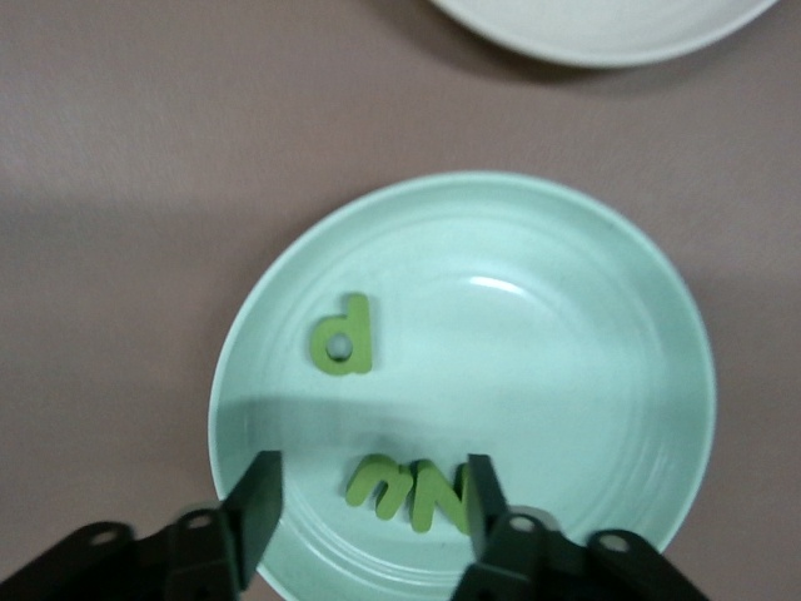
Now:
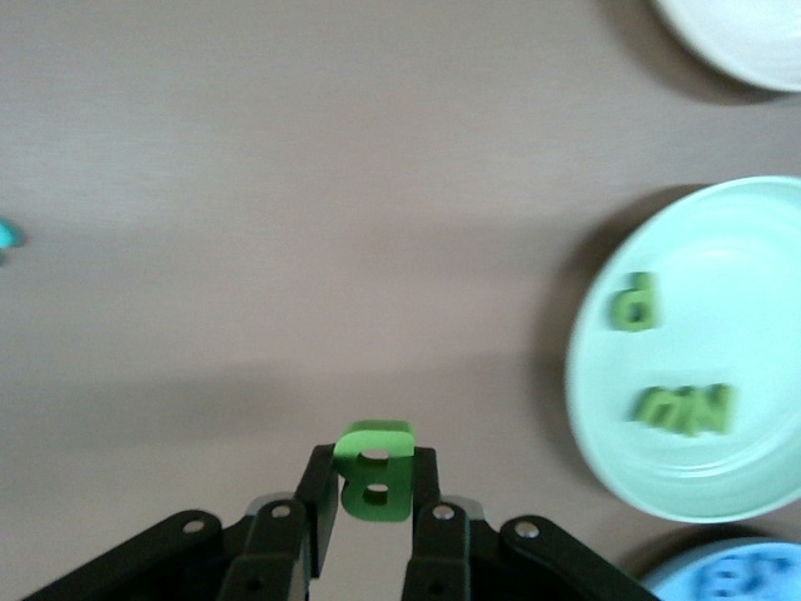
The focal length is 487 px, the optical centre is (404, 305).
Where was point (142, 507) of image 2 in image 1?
out of view
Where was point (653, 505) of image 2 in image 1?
out of view
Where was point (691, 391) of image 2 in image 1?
[424, 467]
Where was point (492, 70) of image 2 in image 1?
out of view
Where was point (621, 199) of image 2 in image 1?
[338, 190]
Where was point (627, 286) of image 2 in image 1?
[337, 309]
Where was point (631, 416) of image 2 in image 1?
[340, 489]
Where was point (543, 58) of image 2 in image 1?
out of view
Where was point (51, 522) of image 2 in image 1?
out of view
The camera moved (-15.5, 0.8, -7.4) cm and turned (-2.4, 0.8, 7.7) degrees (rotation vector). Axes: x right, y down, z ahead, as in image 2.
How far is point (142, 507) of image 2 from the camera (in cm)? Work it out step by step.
Same point in image 1: out of view, so can't triangulate
Depth by eye ≈ 26.7 cm
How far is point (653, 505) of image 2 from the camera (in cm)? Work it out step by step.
Same point in image 1: out of view, so can't triangulate
Depth by eye ≈ 27.7 cm
